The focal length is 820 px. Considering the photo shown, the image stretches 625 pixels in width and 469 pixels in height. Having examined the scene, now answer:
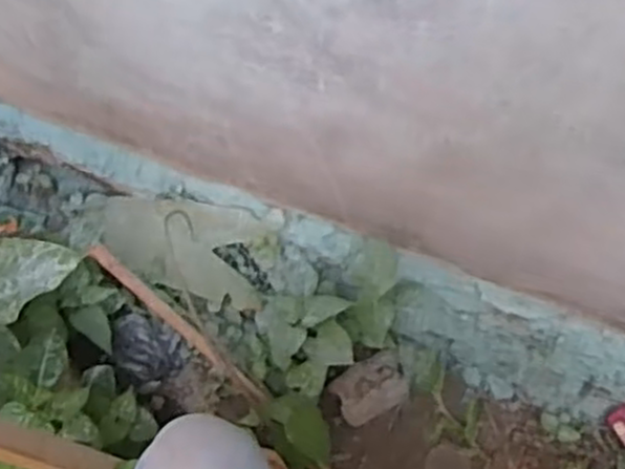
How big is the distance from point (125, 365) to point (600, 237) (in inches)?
25.85

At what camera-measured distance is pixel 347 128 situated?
839 millimetres

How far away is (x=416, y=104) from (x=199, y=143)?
359mm

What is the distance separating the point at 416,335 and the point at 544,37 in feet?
2.006

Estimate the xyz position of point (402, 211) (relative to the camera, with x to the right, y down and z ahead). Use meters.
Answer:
(0.105, -0.025, 0.991)

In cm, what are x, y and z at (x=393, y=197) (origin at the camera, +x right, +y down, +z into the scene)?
(9.2, -4.0, 96.3)

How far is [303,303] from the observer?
109.1 centimetres

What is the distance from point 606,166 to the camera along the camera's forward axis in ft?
2.429

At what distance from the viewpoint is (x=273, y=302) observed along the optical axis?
3.669ft

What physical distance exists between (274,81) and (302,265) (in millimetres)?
389

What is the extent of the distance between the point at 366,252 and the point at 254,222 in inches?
6.51

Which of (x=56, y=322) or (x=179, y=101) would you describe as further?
(x=56, y=322)

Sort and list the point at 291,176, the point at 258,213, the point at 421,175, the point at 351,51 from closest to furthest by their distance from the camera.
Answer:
the point at 351,51
the point at 421,175
the point at 291,176
the point at 258,213

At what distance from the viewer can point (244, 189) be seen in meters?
1.113

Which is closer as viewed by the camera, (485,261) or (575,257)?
(575,257)

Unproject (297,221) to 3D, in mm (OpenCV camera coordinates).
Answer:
(-23, -15, 1139)

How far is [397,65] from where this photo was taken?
0.721m

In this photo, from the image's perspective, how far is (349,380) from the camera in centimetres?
114.6

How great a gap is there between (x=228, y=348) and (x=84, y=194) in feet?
1.033

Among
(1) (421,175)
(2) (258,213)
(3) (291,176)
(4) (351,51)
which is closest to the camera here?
(4) (351,51)

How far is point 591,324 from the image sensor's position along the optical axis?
1103 millimetres

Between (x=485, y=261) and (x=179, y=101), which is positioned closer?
(x=179, y=101)

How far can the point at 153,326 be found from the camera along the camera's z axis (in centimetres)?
117.6
